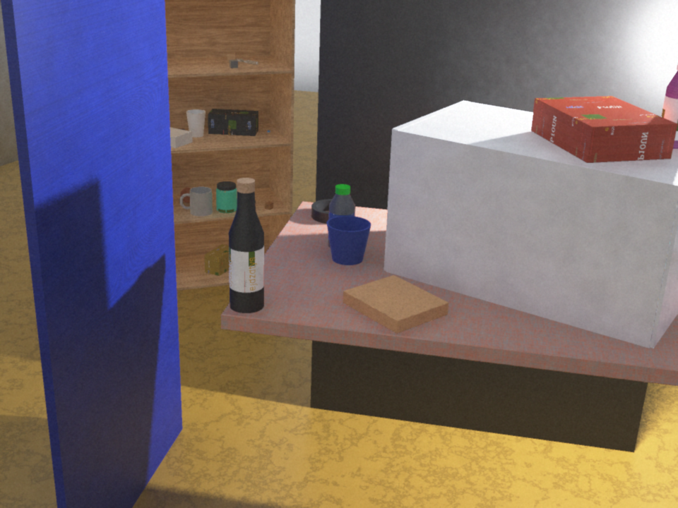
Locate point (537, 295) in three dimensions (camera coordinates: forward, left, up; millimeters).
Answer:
(1542, -346, -72)

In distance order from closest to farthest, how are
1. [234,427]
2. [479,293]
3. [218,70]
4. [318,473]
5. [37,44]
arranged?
[37,44] → [479,293] → [318,473] → [234,427] → [218,70]

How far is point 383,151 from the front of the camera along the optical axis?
218.8cm

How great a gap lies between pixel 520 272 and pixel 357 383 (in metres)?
1.00

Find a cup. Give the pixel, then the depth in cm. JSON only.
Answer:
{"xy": [348, 238], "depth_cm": 169.7}

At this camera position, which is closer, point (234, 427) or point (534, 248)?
point (534, 248)

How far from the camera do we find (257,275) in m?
1.50

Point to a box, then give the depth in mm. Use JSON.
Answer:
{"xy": [603, 129], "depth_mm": 1428}

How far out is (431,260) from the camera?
1642mm

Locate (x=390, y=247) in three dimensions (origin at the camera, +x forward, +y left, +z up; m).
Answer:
(1.683, -0.099, 0.013)

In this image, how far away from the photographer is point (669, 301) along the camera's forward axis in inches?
58.28

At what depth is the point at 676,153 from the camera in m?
1.52

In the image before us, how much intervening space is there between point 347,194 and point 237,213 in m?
0.35

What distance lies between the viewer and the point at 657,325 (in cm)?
144.2

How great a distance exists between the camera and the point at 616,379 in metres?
2.30

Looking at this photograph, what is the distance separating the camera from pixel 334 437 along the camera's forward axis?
2.39 metres

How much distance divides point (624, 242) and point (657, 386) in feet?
4.68

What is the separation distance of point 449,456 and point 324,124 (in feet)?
3.04

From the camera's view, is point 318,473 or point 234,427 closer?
point 318,473
